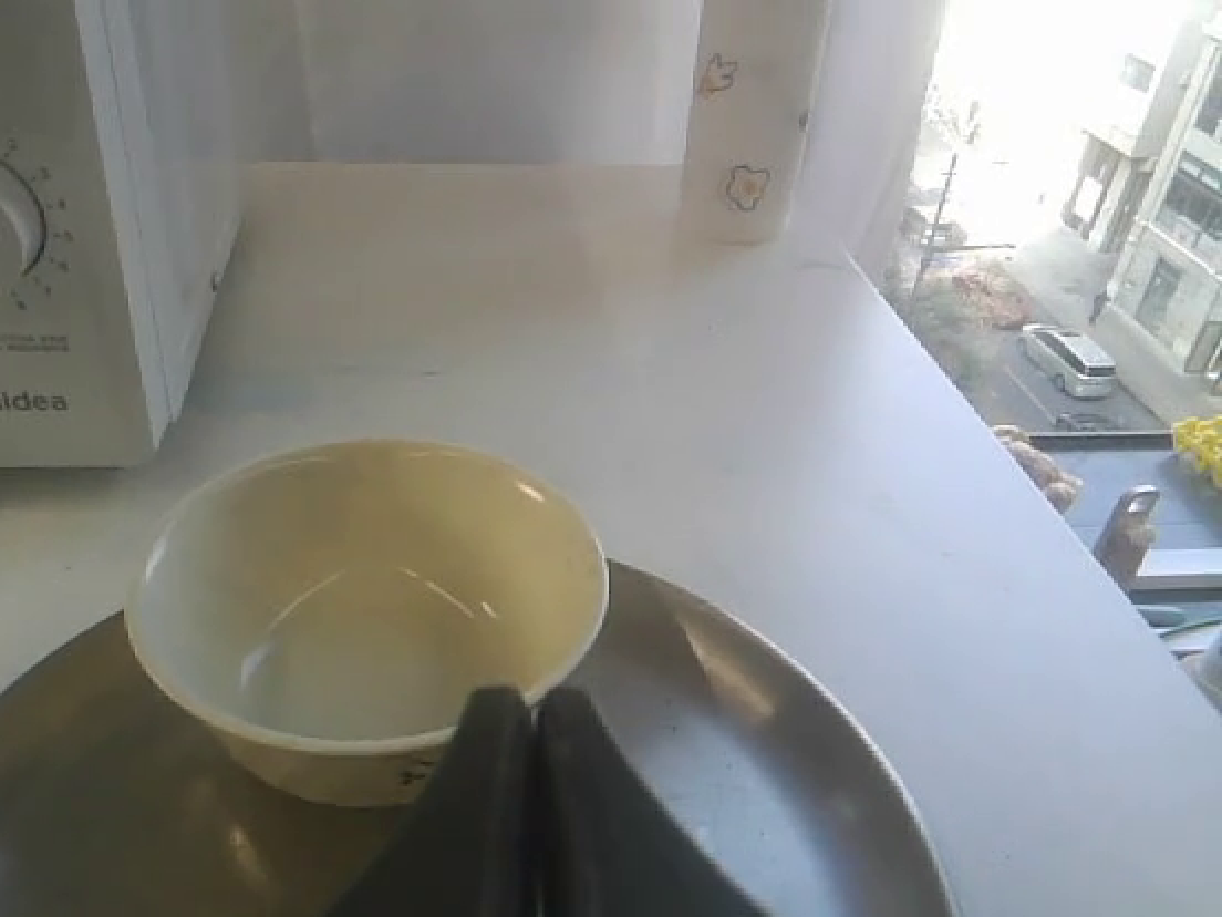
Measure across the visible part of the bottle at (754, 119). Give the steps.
Physical size ≈ 6.2 cm
Opposite edges: (691, 112), (805, 125)
Size in the image = sqrt((805 - 691)^2 + (125 - 112)^2) = 115 px
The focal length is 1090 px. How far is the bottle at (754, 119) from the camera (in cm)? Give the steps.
Depth = focal length * physical size / size in the image = 1090 * 6.2 / 115 = 58.8 cm
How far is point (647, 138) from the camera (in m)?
0.812
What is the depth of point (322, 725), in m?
0.322
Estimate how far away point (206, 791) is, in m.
0.307
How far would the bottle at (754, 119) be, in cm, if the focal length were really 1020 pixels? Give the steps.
Depth = focal length * physical size / size in the image = 1020 * 6.2 / 115 = 55.0 cm
